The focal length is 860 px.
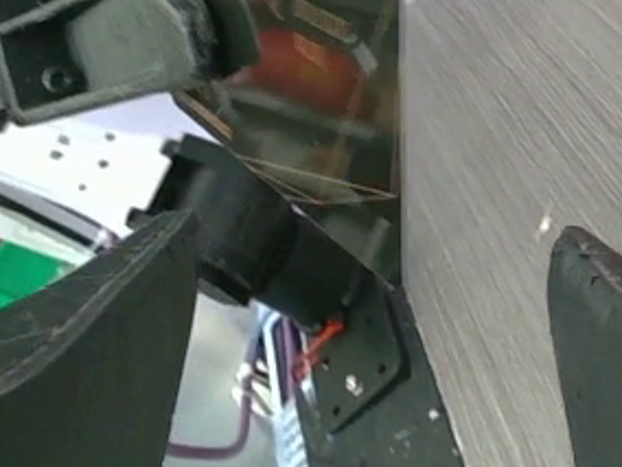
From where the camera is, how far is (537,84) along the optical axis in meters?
0.523

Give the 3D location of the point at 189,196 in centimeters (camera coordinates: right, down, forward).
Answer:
(-6.8, -2.2, 49.8)

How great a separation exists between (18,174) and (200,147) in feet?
0.354

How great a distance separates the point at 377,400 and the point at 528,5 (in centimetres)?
28.3

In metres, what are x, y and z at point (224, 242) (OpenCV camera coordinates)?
(-0.048, 0.004, 0.490)

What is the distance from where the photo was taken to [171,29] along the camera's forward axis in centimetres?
15.9

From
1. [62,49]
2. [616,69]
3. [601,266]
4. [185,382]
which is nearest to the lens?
[601,266]

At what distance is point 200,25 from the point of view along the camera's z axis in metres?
0.156

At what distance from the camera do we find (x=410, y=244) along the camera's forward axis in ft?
1.818

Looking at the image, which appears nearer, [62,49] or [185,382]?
[62,49]

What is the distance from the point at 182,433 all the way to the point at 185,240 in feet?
1.796

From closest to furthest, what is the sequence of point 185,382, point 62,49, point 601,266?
point 601,266 → point 62,49 → point 185,382

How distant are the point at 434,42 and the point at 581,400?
21.90 inches

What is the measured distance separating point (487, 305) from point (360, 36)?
357 millimetres

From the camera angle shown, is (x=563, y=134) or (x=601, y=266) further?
(x=563, y=134)

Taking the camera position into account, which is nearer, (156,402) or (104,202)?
(156,402)

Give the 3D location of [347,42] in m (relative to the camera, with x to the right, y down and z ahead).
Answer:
(0.006, -0.031, 0.137)

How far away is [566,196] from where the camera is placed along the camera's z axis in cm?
46.0

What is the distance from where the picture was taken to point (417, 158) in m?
0.594

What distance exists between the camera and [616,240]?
0.419 metres

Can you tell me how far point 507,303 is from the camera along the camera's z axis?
0.460m

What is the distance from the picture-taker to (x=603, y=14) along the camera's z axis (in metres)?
0.504
